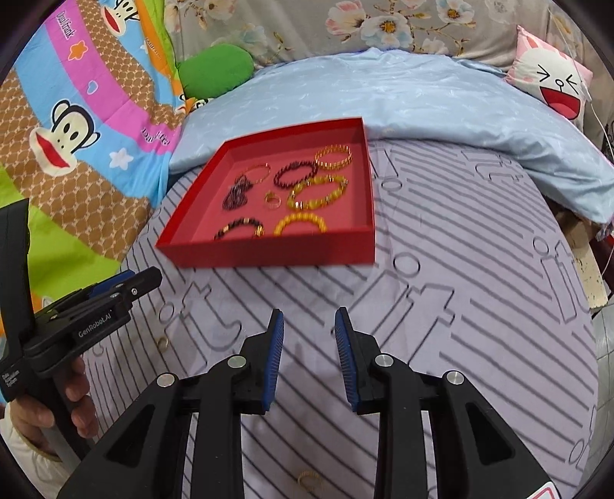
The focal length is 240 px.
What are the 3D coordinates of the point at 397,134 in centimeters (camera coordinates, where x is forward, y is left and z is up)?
(31.5, -13.9, 19.3)

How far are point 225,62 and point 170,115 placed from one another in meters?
0.440

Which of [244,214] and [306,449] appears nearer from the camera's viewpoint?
[306,449]

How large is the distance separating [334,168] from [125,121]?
56.1 centimetres

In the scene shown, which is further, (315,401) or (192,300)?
(192,300)

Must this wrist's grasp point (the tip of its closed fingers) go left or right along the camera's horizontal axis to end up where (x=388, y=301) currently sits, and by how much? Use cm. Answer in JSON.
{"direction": "right", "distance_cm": 6.7}

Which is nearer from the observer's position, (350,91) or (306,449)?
(306,449)

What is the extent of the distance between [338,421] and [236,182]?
0.316 metres

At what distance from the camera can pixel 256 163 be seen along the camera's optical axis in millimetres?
376

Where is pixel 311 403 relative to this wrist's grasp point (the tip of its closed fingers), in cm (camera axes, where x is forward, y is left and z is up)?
(2.8, -0.2, -7.3)

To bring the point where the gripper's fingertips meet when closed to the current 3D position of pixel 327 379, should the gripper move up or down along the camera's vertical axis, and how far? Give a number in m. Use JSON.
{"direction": "down", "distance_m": 0.056}

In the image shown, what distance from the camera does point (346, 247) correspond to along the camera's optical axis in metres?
0.195

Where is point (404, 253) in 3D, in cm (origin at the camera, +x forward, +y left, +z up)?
(21.2, -9.1, 0.4)

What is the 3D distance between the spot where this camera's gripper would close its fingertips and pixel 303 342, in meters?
0.066

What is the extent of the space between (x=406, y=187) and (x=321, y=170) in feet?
0.399

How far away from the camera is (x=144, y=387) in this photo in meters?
0.186

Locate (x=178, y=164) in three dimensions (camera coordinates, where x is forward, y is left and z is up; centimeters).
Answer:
(42.2, 27.5, 19.9)

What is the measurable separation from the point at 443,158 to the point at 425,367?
0.931ft

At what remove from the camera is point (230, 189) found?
0.347 metres

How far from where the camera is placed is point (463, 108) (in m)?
0.323

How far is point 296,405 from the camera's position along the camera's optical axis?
158mm

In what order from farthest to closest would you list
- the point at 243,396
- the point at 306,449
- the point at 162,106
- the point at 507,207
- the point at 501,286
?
the point at 162,106, the point at 507,207, the point at 501,286, the point at 306,449, the point at 243,396

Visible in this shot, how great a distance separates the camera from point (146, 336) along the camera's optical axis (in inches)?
8.83

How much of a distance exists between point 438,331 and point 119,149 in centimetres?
65.4

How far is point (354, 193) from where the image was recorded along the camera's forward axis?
27.5cm

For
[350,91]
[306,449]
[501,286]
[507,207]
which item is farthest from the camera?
[350,91]

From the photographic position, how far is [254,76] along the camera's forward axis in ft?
2.590
